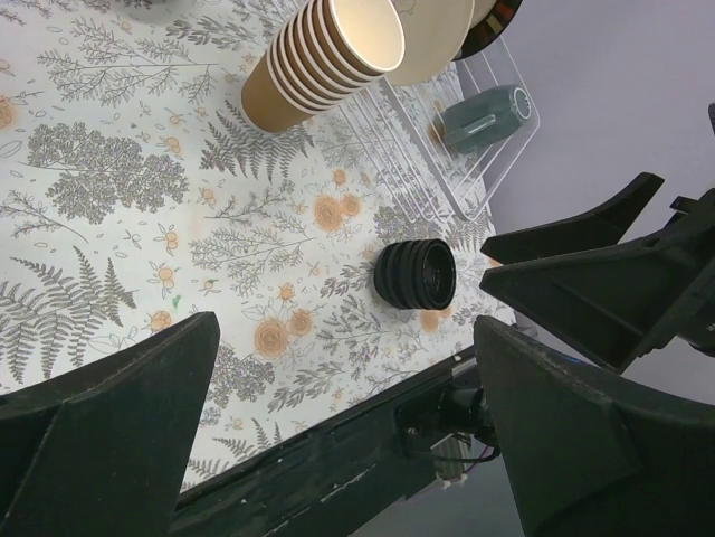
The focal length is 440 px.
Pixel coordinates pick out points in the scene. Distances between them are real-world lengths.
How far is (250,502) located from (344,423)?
0.443 ft

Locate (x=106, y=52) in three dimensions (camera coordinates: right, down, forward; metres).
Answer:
(-0.226, -0.206, 0.405)

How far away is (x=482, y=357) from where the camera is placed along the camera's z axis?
141mm

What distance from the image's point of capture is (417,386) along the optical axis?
23.67 inches

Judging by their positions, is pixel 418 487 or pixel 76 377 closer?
pixel 76 377

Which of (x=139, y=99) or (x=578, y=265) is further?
(x=139, y=99)

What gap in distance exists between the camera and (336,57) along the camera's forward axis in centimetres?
36.3

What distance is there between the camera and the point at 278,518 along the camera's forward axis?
447 mm

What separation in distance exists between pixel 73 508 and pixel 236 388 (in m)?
0.378

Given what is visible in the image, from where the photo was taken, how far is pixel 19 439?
60 mm

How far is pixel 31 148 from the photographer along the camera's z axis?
35.7 centimetres

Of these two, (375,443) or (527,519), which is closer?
(527,519)

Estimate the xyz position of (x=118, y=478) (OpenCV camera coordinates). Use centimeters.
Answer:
(-4.6, 4.1, 8.7)

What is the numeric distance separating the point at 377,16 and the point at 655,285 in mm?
311

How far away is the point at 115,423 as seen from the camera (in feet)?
0.280

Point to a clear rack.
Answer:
[475,190]

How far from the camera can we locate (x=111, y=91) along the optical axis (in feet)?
1.321

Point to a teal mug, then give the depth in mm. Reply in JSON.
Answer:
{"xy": [486, 118], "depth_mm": 639}

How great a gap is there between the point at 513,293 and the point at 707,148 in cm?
56.4
